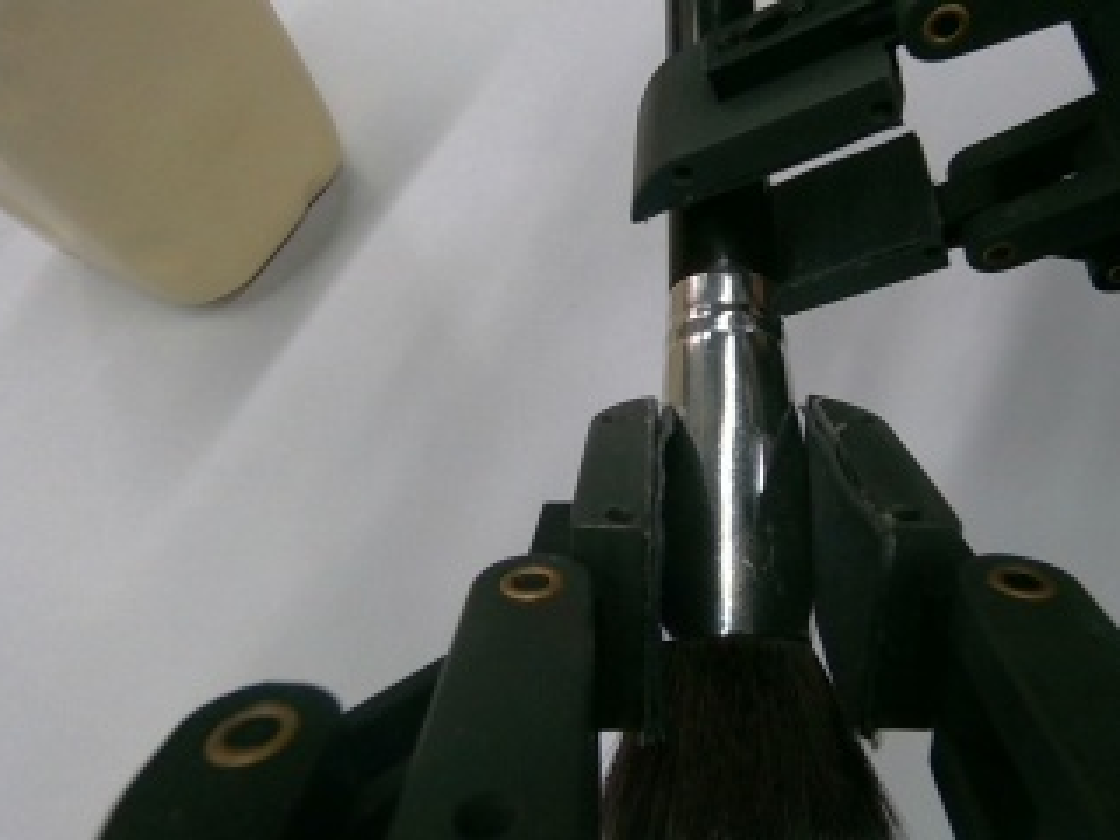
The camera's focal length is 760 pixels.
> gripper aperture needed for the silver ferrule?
0.6 in
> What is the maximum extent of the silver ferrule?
1.7 in
